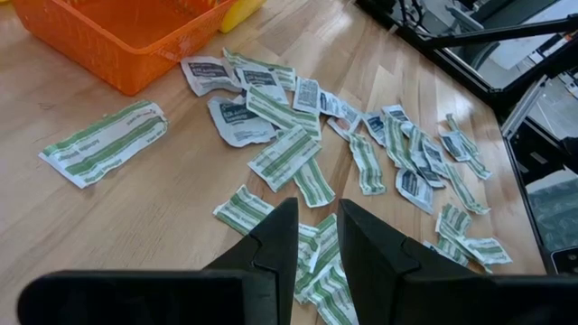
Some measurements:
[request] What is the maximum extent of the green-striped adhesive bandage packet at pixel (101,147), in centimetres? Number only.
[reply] 8.2
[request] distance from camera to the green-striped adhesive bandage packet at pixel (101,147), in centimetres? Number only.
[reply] 20.1
